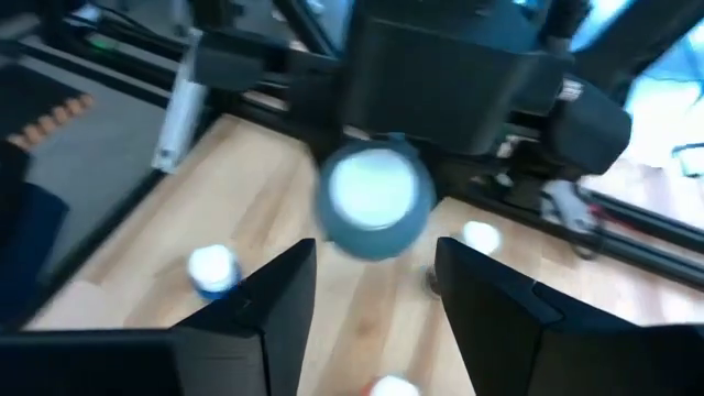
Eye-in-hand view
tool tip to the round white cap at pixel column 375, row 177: 0.030 m.
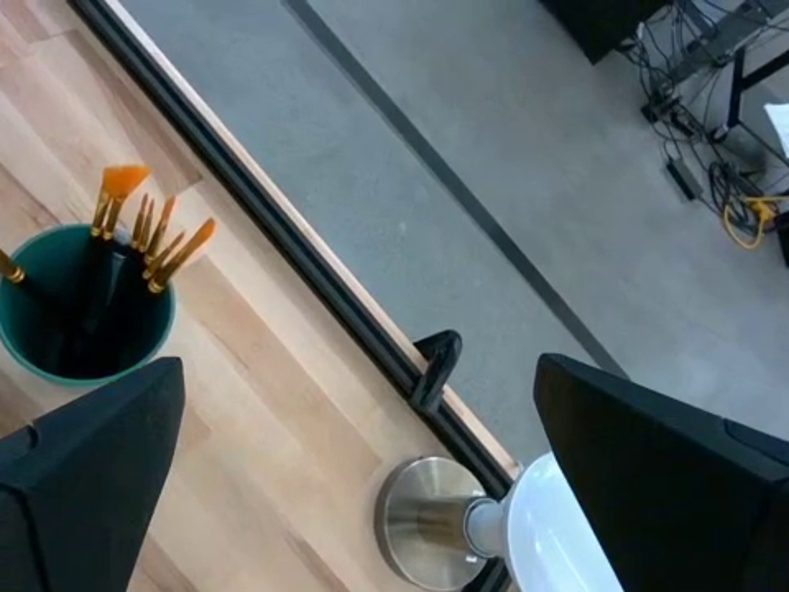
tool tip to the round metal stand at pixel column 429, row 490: 0.358 m.
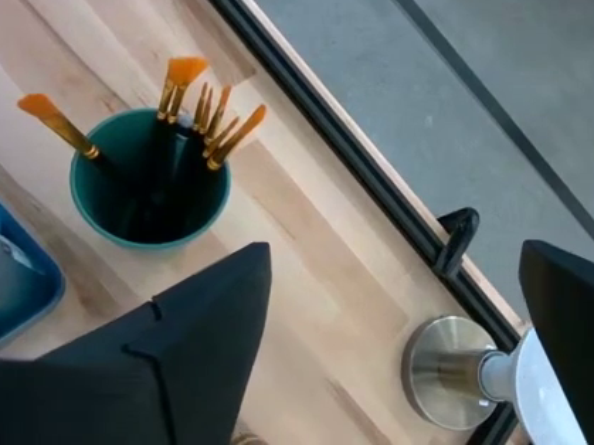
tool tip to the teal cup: 0.261 m.
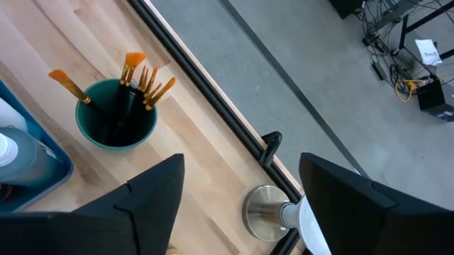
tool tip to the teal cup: 0.256 m.
